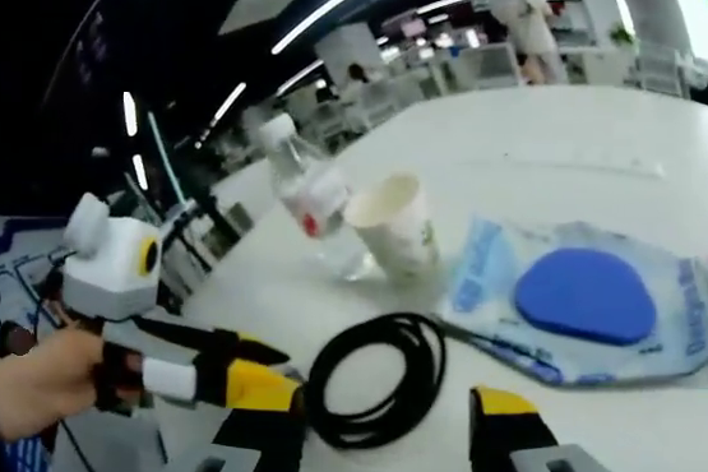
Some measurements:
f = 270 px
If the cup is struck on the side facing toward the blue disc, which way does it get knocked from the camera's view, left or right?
Left.
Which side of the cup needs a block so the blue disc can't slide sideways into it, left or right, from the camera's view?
Right.
